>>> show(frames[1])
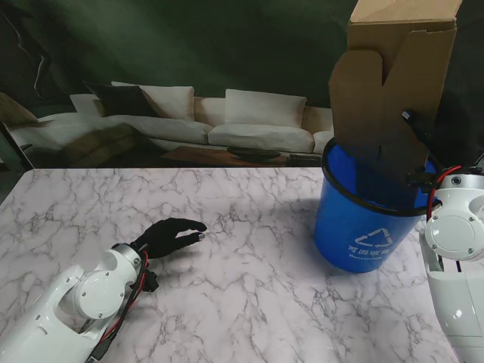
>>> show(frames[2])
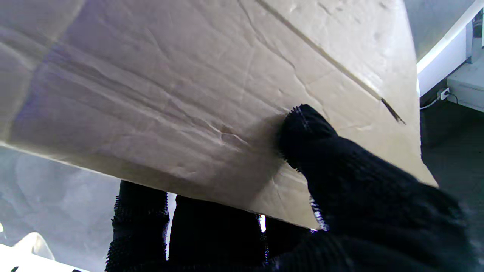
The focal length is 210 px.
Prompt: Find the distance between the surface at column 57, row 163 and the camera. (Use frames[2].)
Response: 1.7 ft

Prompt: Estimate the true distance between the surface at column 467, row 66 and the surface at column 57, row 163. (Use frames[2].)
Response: 8.7 ft

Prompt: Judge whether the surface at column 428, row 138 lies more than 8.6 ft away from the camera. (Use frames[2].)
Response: nope

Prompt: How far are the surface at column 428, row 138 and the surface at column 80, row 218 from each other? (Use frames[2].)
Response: 8.4 ft

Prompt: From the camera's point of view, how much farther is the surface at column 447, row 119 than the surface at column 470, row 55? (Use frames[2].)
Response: 0.8 ft

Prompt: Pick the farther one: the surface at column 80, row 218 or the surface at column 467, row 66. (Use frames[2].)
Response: the surface at column 467, row 66

